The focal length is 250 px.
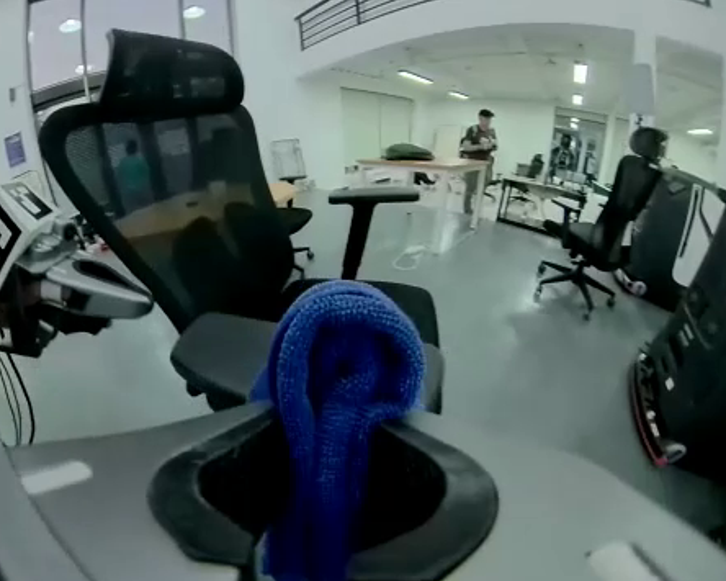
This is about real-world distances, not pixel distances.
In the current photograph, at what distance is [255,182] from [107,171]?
1.137 ft

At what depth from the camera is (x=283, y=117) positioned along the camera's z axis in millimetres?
4121

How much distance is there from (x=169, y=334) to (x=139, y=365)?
1.018 feet

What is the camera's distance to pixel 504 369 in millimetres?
1149

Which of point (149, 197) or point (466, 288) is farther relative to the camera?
point (466, 288)

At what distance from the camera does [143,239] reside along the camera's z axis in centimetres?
33.4

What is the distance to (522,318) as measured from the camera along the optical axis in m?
1.450

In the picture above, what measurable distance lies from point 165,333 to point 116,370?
43.8 centimetres

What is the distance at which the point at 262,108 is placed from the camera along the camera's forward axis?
3.766 m

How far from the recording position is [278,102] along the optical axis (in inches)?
154.04

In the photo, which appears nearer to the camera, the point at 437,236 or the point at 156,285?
the point at 156,285

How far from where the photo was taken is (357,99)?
514.6cm

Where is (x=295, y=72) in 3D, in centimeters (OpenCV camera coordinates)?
(-123.2, -438.4, 381.2)

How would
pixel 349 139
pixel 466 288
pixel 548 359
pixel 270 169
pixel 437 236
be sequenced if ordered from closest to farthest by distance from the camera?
pixel 548 359 → pixel 466 288 → pixel 437 236 → pixel 270 169 → pixel 349 139

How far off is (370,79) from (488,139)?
3898 mm

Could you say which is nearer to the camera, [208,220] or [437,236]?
[208,220]

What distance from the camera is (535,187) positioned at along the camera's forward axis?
252.8cm

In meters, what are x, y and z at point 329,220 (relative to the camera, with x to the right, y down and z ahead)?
(-0.426, -0.919, 3.109)

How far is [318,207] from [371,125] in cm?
380.7

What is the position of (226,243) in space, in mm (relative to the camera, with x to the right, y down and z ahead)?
(-306, -107, 497)

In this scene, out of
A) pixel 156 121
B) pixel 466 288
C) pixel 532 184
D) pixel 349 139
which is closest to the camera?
pixel 156 121

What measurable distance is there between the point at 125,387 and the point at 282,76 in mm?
5494

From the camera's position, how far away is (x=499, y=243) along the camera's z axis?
2.422m
